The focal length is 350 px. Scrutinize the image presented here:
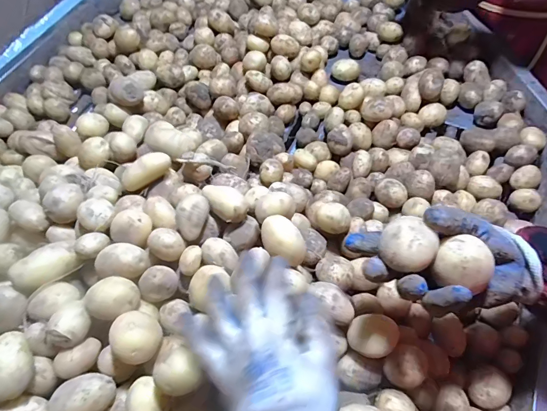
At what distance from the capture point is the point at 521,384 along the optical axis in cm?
42.4

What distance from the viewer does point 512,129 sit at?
610 millimetres

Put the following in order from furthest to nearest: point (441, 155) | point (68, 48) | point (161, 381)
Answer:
point (68, 48) > point (441, 155) > point (161, 381)

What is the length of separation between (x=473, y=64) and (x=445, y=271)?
0.530m

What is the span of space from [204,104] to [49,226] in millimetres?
327

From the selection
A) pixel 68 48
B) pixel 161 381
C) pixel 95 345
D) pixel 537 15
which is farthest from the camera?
pixel 68 48

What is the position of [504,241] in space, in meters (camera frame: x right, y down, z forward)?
(0.216, 0.034, 0.331)

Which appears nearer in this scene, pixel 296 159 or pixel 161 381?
pixel 161 381

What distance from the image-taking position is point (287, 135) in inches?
25.76

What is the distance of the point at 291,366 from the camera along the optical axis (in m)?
0.278

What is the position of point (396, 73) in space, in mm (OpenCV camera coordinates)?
(238, -255, 687)

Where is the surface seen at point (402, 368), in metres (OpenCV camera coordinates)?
(0.138, 0.174, 0.379)

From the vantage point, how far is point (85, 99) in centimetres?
72.4

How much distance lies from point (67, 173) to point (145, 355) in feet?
0.956

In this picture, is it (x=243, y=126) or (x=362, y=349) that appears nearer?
(x=362, y=349)

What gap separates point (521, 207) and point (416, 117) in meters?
0.221

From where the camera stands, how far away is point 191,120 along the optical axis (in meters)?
0.633

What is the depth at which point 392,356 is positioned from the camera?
15.08 inches

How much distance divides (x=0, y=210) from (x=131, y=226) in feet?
0.605

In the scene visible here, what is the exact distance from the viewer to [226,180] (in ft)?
1.561

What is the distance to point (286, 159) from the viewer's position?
549mm

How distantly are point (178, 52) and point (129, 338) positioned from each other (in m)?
0.600

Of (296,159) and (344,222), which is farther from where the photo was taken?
(296,159)
